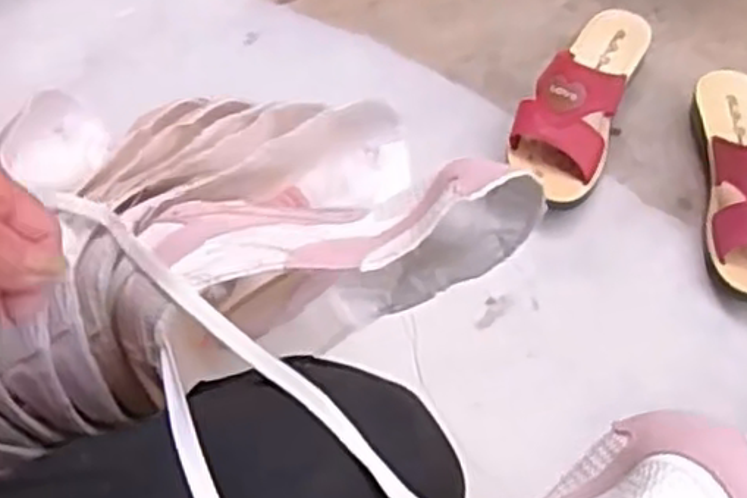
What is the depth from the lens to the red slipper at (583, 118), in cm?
87.4
